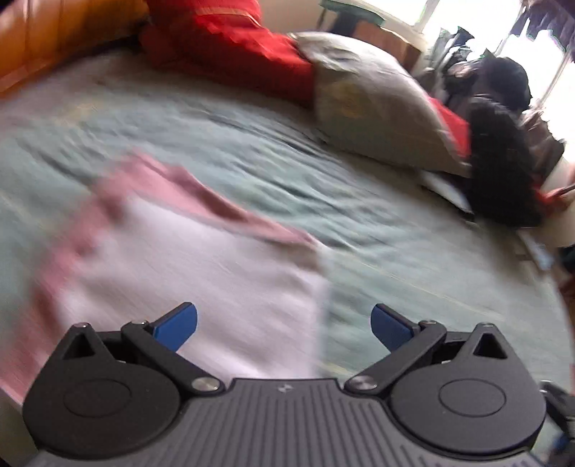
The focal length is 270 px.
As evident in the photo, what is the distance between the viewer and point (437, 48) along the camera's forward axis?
4.589 ft

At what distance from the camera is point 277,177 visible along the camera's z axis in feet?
1.298

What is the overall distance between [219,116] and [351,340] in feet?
1.478

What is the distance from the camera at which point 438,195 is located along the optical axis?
0.587 meters

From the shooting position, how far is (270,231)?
256 millimetres

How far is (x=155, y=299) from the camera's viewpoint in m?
0.168

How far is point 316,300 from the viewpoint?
0.705ft

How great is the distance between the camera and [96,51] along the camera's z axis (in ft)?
1.781

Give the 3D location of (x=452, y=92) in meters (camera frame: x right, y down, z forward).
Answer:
(1.179, -1.060, 1.395)

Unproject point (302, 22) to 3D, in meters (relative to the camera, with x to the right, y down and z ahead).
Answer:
(0.145, -1.798, 1.631)

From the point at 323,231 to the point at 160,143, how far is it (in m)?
0.279

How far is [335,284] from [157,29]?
2.586ft

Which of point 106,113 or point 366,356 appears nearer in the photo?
point 366,356

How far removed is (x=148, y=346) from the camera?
0.245ft

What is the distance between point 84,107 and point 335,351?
1.965ft

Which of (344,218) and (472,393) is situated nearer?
(472,393)

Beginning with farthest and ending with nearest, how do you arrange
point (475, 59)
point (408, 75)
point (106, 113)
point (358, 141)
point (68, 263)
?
1. point (475, 59)
2. point (408, 75)
3. point (358, 141)
4. point (106, 113)
5. point (68, 263)

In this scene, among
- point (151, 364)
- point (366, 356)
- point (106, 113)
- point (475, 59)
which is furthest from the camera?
point (475, 59)

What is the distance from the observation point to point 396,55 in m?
1.298

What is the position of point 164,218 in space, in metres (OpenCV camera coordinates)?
(-0.102, -0.021, 0.212)

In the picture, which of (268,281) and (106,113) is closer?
(268,281)

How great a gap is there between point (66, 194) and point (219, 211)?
0.669ft

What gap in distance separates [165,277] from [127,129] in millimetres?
330
